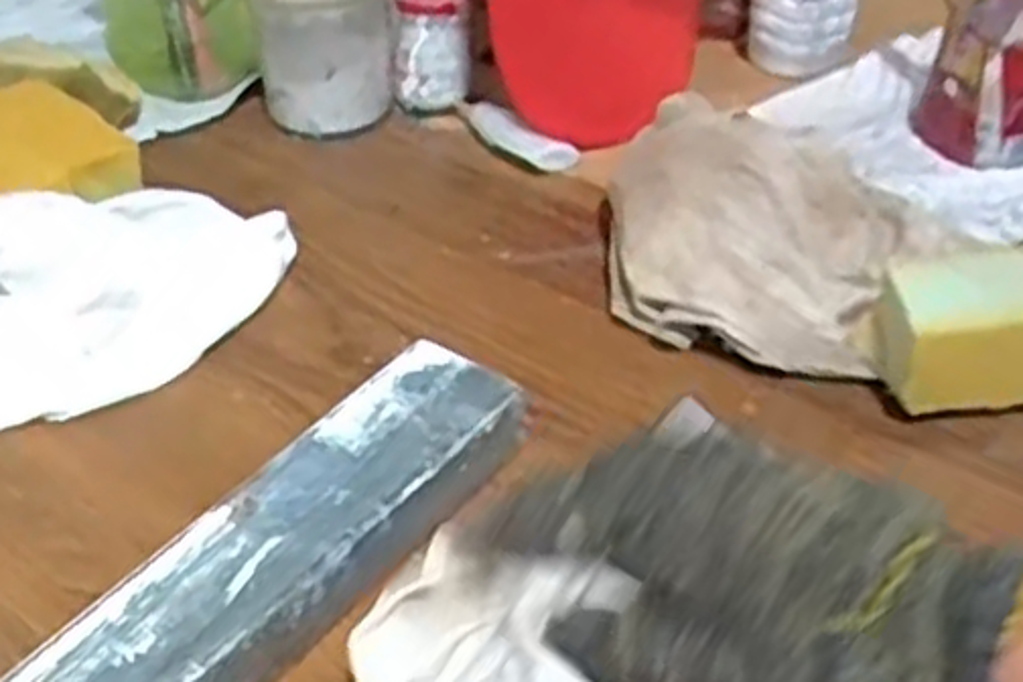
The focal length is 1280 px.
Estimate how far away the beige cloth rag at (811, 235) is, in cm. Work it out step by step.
Endpoints: (650, 128), (973, 245)
Real size ~ 16.7 cm
Apparent size = sqrt((973 - 650)**2 + (245 - 128)**2) = 344 px
Distance from the camera = focal length * real size / apparent size = 1280 * 16.7 / 344 = 62.1 cm
